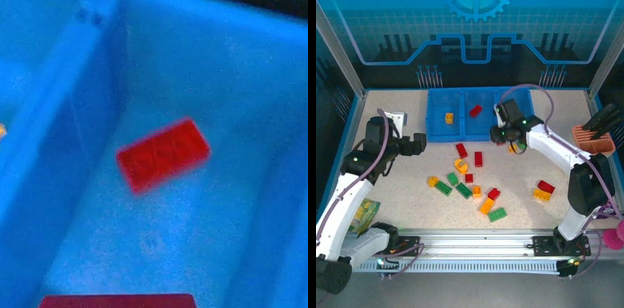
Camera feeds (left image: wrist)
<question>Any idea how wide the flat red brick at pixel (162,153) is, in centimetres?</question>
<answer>3.6 centimetres</answer>
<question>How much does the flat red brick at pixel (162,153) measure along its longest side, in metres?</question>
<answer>0.067 metres</answer>
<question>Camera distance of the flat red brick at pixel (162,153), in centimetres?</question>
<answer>30.8 centimetres</answer>
